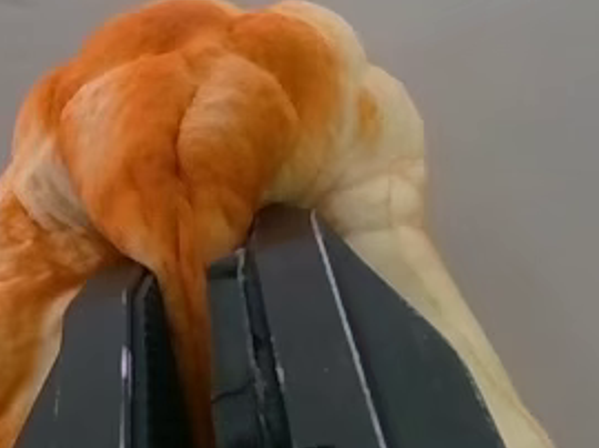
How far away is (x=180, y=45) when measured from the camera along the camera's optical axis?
10.0 centimetres

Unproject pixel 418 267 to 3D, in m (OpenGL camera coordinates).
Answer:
(0.013, -0.005, -0.102)

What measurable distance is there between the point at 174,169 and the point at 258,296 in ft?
0.059

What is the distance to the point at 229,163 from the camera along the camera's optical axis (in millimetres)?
88

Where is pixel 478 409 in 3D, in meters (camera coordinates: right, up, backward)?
(0.012, -0.013, -0.065)

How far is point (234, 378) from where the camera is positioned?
0.071m

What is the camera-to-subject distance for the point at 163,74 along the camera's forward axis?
0.304 feet

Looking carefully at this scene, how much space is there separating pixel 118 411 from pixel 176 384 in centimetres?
1.2

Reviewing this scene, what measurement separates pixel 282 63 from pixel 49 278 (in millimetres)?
35

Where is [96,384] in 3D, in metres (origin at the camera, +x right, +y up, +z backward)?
(-0.017, -0.013, -0.072)

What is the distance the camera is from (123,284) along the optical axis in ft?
0.281

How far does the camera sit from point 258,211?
0.091m

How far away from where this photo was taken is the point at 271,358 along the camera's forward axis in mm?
69

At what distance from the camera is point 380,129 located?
0.108 m

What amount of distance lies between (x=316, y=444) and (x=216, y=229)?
3.0cm

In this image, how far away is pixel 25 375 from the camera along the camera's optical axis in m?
0.088
